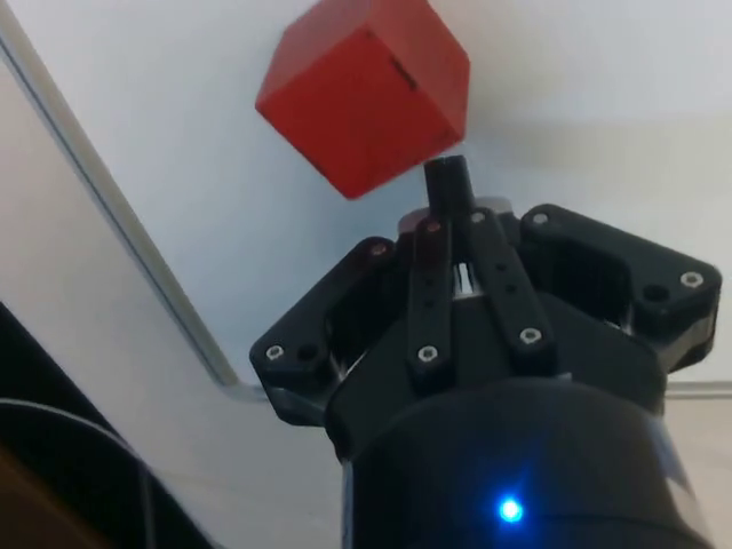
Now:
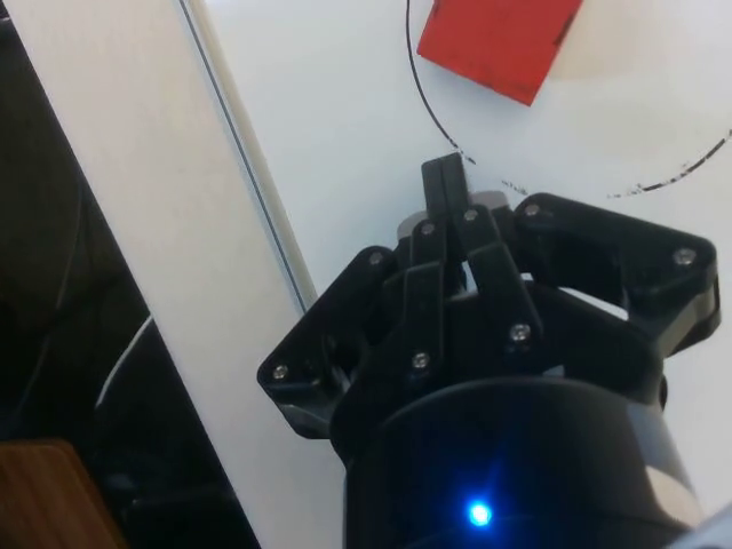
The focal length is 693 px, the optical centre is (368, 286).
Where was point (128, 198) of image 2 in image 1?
out of view
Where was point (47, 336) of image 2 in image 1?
out of view
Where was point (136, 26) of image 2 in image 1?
out of view
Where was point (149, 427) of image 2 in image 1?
out of view
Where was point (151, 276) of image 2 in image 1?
out of view
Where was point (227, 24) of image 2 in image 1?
out of view
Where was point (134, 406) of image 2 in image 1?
out of view
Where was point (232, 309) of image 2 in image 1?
out of view
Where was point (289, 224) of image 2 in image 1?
out of view
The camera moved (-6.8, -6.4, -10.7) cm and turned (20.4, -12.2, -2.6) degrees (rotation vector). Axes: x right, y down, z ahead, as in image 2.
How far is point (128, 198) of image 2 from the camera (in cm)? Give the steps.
In image 1: out of view, so can't triangulate
Estimated depth: about 44.2 cm
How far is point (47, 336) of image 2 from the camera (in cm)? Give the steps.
In image 1: out of view, so can't triangulate
Estimated depth: about 150.0 cm
